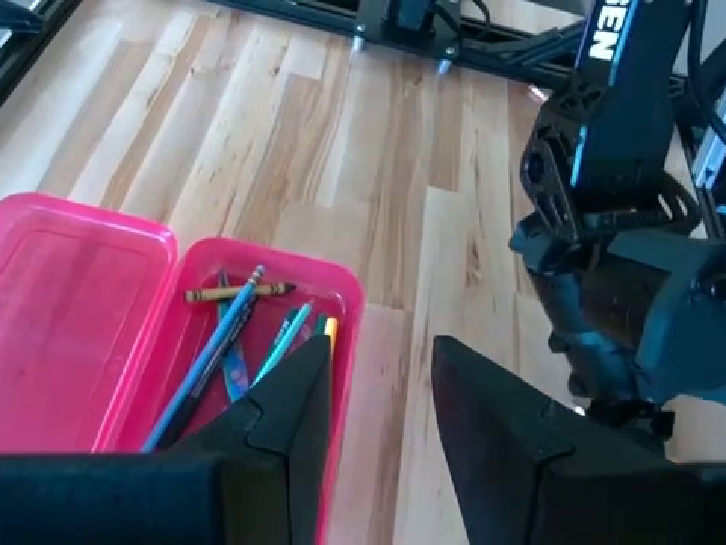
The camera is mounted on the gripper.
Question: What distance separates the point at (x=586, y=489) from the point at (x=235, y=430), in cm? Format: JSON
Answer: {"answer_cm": 4.3}

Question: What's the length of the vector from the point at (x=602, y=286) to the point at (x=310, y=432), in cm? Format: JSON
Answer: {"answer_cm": 23.6}

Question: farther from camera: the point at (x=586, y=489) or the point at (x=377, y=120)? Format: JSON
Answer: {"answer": "point at (x=377, y=120)"}

